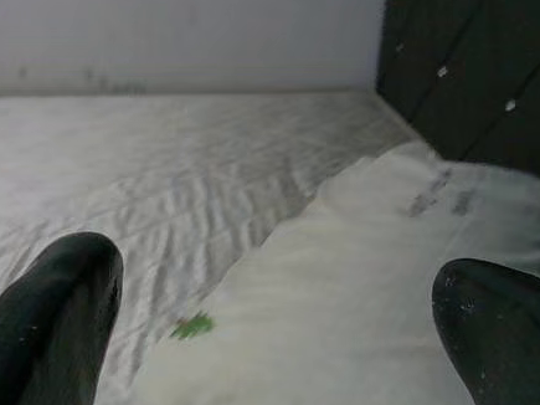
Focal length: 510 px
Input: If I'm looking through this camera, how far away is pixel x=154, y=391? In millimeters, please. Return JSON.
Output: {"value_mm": 418}
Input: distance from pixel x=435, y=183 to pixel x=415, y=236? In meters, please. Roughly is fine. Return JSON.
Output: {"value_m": 0.13}
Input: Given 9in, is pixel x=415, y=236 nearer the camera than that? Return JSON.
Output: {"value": false}
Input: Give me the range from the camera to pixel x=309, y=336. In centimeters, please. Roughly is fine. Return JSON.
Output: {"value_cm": 41}
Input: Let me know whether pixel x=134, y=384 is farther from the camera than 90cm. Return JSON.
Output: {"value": false}
